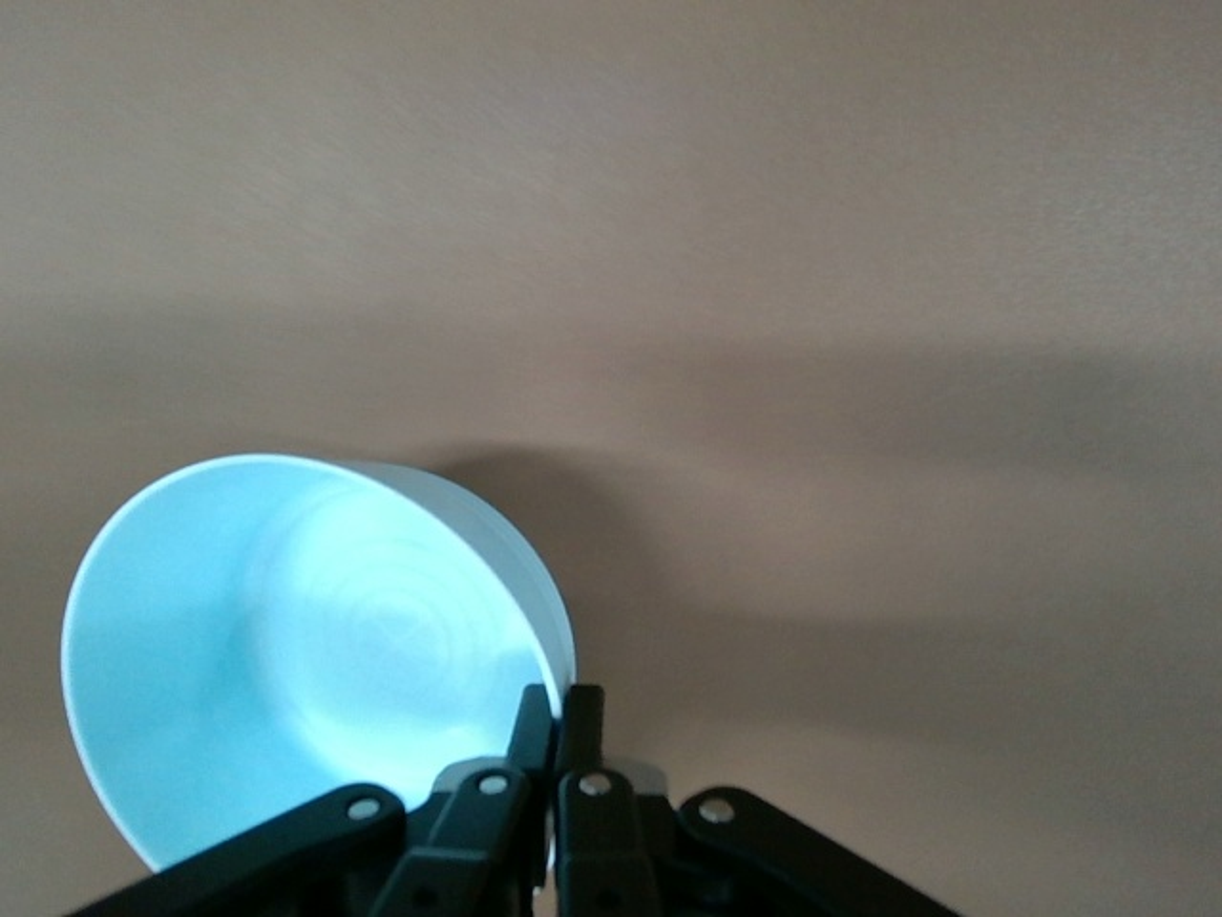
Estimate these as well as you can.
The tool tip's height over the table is 0.06m.
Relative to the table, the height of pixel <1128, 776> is 0.00m.
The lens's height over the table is 0.20m.
